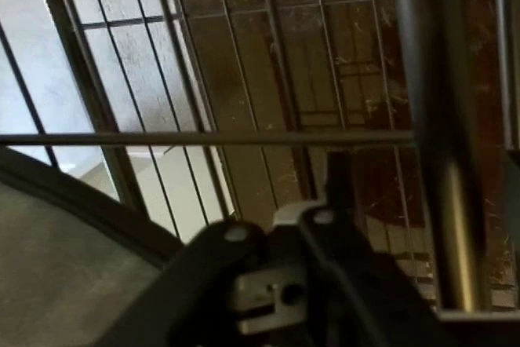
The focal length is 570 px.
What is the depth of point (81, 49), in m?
0.399
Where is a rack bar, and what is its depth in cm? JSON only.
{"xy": [430, 43], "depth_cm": 12.0}
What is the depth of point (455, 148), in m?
0.127
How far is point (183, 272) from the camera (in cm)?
10.3
